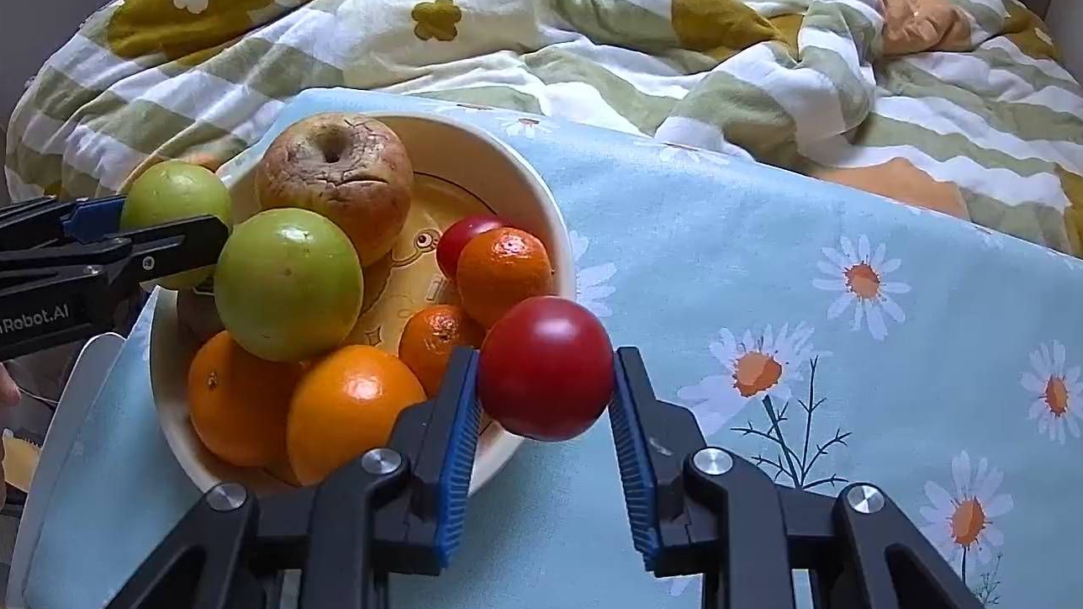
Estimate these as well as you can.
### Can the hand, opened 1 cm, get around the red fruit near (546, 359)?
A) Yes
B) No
B)

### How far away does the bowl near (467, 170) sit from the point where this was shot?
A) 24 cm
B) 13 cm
A)

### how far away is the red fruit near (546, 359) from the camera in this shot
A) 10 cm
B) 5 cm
A)

